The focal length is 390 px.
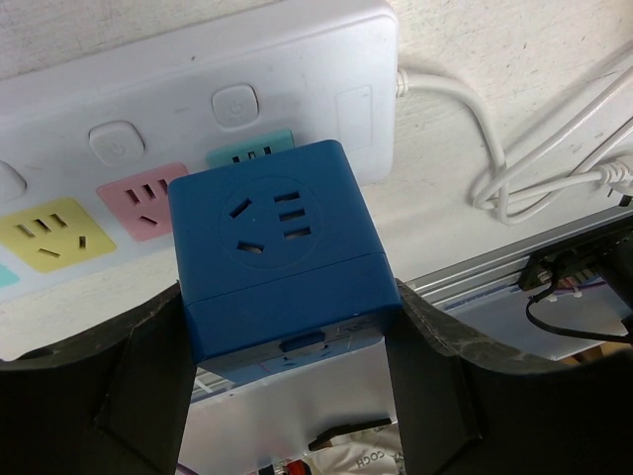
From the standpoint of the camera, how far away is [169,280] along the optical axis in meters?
0.240

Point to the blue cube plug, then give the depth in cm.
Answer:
[267,237], 11.4 cm

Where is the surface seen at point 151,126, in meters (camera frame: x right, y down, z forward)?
(-0.054, -0.039, 0.132)

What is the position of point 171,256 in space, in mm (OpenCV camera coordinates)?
(-80, 9, 225)

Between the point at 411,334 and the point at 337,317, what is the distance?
0.020 m

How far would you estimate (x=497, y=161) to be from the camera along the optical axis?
0.245 meters

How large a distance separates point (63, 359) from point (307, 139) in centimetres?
11.3

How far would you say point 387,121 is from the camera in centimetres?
16.1

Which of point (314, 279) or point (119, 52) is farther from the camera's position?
point (119, 52)

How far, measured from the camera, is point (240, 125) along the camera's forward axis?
14.0 centimetres

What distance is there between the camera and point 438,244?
0.306 metres

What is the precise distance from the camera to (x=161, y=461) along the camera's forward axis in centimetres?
10.0

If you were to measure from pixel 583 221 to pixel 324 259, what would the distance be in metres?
0.346

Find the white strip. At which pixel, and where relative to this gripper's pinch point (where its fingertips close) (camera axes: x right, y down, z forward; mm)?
(178, 79), offset (-36, -68, -26)

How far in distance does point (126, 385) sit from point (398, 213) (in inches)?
8.22

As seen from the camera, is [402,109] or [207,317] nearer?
[207,317]

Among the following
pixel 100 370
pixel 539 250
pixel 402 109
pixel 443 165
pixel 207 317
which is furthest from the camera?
pixel 539 250

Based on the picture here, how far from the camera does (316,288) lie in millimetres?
106

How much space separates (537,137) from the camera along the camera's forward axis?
0.793 ft
